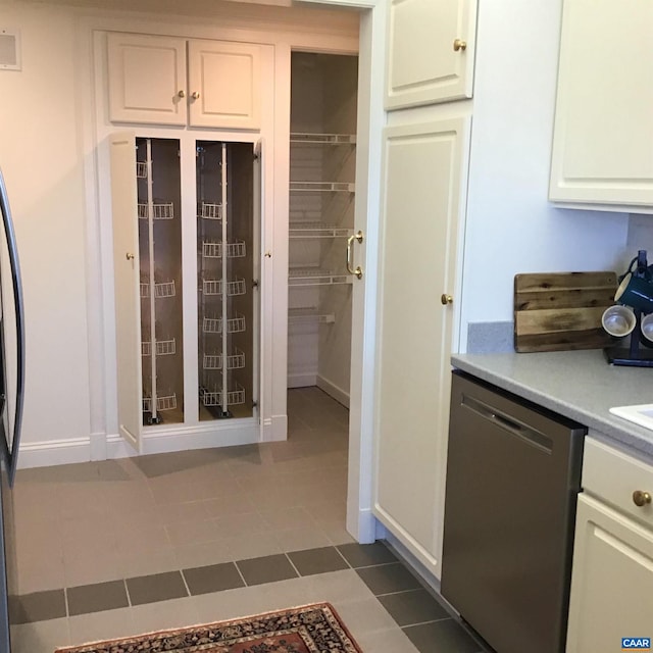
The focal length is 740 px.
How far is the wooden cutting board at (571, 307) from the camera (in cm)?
236.9
